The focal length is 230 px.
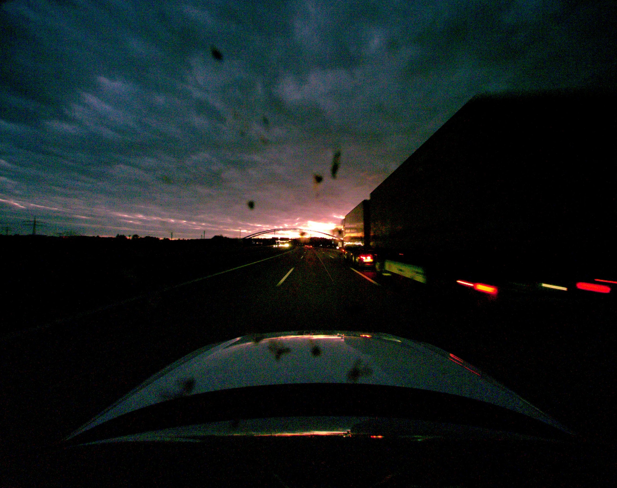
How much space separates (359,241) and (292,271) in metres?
4.45

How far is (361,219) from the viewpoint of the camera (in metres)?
13.4

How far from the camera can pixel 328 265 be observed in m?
17.1

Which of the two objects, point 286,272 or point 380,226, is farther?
point 286,272

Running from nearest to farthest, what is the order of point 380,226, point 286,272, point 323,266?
point 380,226 → point 286,272 → point 323,266

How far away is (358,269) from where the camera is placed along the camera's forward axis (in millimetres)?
13846

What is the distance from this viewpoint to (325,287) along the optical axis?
8263 millimetres

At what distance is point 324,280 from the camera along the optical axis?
9729 millimetres

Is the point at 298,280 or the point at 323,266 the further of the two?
the point at 323,266

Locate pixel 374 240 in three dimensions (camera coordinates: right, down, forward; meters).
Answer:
(3.15, -0.13, 11.79)

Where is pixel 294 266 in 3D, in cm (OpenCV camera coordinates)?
(-135, 168, 1658)

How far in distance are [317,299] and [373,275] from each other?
538 centimetres

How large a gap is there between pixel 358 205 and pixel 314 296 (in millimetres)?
8730

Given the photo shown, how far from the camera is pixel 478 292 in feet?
12.9

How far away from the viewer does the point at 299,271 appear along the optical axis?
523 inches

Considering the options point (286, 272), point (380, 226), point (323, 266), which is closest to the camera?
point (380, 226)

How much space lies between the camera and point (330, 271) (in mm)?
13062

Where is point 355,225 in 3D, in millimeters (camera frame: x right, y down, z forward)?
(2808, -1116, 15072)

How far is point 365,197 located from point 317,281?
17.6 ft

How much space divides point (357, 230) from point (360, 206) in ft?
5.19

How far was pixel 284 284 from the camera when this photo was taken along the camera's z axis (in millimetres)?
8991

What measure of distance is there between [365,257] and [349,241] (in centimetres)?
544
